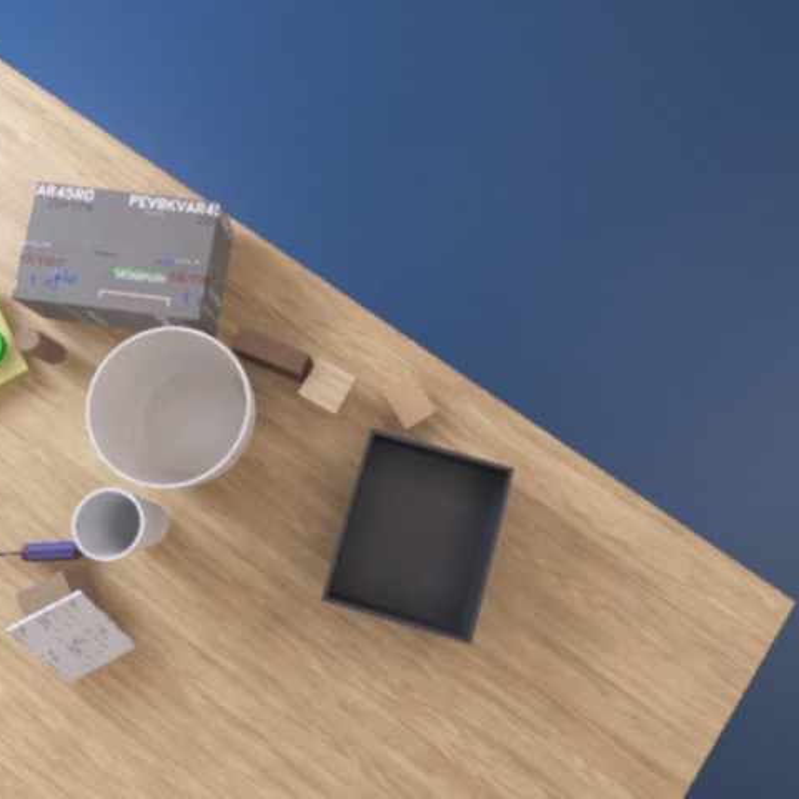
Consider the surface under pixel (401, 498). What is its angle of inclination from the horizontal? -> Approximately 0 degrees
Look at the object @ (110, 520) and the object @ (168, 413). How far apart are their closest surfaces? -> Approximately 0.01 m
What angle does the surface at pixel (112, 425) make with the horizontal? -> Approximately 81 degrees
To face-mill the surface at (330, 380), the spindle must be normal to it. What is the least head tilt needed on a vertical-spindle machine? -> Approximately 0 degrees
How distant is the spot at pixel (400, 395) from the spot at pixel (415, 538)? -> Approximately 0.16 m
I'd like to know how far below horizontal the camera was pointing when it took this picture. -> Approximately 79 degrees
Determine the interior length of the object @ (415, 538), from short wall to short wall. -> Approximately 0.17 m
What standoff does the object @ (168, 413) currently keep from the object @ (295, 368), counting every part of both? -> Approximately 0.01 m
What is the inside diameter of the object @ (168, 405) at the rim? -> Approximately 0.16 m
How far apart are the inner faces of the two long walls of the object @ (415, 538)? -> Approximately 0.15 m
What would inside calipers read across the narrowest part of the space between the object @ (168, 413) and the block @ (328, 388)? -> Approximately 0.05 m
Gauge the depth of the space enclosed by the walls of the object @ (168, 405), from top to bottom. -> Approximately 0.10 m
